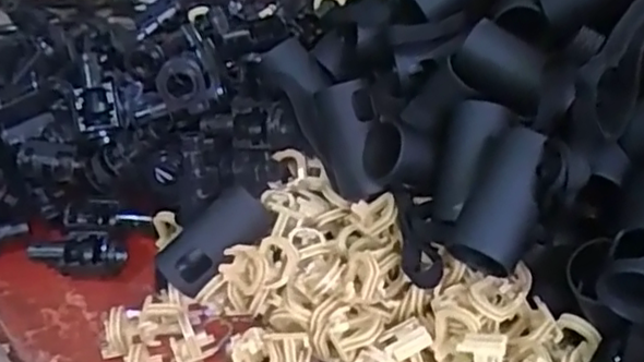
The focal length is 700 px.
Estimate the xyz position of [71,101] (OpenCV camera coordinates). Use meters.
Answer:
(-0.152, -0.048, 0.426)

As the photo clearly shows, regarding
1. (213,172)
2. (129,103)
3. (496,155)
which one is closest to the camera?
(496,155)

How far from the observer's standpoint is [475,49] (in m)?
0.340

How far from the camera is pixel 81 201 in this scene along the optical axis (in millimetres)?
432

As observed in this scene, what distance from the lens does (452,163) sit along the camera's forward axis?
1.091 ft

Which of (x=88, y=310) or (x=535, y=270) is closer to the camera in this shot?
(x=535, y=270)

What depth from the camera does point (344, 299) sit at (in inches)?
13.31

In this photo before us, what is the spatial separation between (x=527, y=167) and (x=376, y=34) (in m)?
0.142

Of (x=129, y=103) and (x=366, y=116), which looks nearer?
(x=366, y=116)

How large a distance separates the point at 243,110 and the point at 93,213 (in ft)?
0.396

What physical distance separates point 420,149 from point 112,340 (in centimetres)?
18.6

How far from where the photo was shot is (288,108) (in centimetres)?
38.3

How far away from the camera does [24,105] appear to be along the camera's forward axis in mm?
447

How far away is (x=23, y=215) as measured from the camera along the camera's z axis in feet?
1.401

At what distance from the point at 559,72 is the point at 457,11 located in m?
0.096

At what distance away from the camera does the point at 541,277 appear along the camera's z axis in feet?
1.089

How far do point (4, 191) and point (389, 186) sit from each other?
0.237 meters

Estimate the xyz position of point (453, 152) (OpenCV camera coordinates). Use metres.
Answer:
(0.064, -0.014, 0.335)

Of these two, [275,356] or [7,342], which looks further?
[7,342]

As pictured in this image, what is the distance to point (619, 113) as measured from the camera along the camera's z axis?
29.6 centimetres

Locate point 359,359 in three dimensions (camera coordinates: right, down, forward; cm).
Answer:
(1.8, 8.4, 32.9)

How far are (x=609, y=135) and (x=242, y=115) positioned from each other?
195mm

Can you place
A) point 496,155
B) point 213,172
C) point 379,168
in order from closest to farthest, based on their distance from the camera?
point 496,155 → point 379,168 → point 213,172
